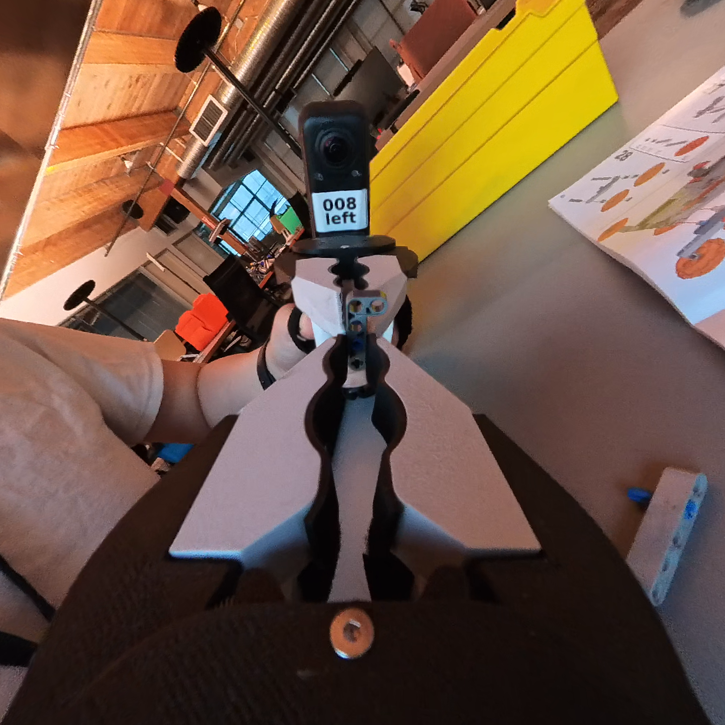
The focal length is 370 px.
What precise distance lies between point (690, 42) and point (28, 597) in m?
0.618

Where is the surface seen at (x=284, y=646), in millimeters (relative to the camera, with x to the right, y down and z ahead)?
(-10, 37, 48)

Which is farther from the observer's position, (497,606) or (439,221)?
(439,221)

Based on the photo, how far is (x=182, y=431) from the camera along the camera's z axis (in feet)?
1.435

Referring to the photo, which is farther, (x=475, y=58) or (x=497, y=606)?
(x=475, y=58)

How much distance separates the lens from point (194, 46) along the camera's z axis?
7.630 feet

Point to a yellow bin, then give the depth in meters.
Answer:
(492, 120), 0.333 meters

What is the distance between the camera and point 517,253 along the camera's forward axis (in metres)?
0.278

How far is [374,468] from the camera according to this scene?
233 mm

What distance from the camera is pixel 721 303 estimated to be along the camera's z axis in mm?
137

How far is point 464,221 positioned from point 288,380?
34.8 cm

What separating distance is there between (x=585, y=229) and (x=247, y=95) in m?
2.860

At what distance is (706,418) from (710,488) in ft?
0.079

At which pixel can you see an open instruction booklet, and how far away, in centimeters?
(709, 197), 15.6 centimeters

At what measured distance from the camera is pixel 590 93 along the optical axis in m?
0.315

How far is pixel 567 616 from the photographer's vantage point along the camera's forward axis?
0.055 metres

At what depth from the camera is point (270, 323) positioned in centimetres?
267.7

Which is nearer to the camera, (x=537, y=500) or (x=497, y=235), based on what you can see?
(x=537, y=500)

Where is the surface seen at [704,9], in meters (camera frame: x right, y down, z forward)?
(0.277, -0.286, 0.314)
